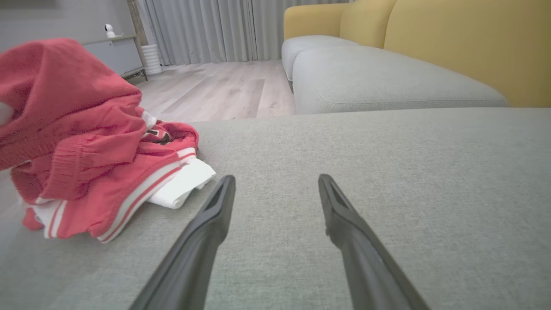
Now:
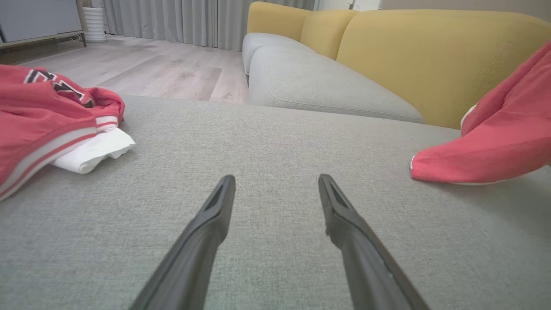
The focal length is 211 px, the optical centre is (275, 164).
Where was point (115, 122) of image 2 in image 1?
[194, 153]
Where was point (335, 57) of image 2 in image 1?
[382, 46]
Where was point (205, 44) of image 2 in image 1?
[246, 59]
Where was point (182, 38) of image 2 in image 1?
[225, 57]
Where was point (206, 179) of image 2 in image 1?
[288, 205]
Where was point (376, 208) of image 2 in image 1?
[494, 226]
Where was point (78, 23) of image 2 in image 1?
[139, 60]
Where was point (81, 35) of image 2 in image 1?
[142, 71]
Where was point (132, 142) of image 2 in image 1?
[213, 172]
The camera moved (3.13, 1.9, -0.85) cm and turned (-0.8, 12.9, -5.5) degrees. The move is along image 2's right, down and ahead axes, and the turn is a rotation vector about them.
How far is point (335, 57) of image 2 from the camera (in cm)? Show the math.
In image 1: (382, 46)
Lens distortion: small
Corrected for the turn = (382, 46) rotated by (0.8, -12.9, 5.5) degrees = (338, 60)
Parallax in x = 338 − 335 = 3 px, too small to triangulate
Depth by eye ≈ 158.4 cm
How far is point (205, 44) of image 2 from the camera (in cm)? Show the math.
In image 1: (246, 59)
Lens distortion: small
Corrected for the turn = (246, 59) rotated by (0.8, -12.9, 5.5) degrees = (206, 45)
Parallax in x = 206 − 205 = 1 px, too small to triangulate
Depth by eye ≈ 321.2 cm
